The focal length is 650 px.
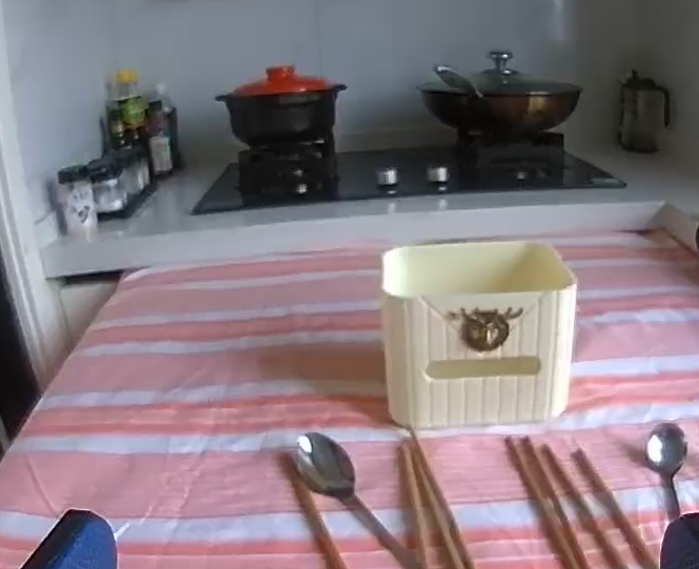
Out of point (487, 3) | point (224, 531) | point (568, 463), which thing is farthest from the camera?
point (487, 3)

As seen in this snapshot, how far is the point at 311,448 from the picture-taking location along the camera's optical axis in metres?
0.496

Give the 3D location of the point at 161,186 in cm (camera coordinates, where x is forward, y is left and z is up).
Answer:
(130.9, 39.3, 20.7)

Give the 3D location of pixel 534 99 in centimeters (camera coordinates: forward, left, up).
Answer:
(109.3, -32.4, 33.3)

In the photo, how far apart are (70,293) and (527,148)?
85.0 centimetres

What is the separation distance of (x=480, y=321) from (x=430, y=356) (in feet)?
0.166

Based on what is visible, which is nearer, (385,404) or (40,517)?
(40,517)

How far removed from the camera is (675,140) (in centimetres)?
129.4

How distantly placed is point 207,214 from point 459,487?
0.721 meters

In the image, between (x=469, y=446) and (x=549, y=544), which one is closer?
(x=549, y=544)

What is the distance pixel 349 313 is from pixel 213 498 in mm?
338

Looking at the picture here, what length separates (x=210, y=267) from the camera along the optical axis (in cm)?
96.4

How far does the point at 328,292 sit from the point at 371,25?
0.828 m

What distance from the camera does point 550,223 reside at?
3.211 ft

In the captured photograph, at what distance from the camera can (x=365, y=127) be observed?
148.5cm

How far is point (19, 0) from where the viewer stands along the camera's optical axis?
887 mm

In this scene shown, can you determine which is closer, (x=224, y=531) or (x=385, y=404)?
(x=224, y=531)

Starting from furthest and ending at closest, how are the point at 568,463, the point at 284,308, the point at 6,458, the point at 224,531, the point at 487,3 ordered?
1. the point at 487,3
2. the point at 284,308
3. the point at 6,458
4. the point at 568,463
5. the point at 224,531

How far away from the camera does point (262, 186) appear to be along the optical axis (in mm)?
1173

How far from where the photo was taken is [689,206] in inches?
37.10

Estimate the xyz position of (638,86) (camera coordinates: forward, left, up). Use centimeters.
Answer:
(132.7, -64.8, 46.0)

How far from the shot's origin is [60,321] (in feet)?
3.303

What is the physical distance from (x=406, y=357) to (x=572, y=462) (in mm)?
160
